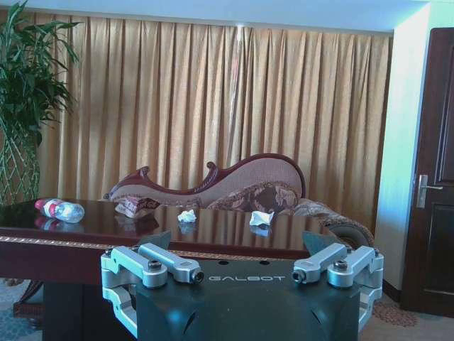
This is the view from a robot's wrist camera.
1. open gripper how much for the bottle at (69, 212)?
A: 0.01 metres
B: 0.06 metres
C: 0.03 metres
B
2. Is the white paper at (259, 218) or is the bottle at (69, 212) the farther one from the camera?
A: the bottle
B: the white paper
B
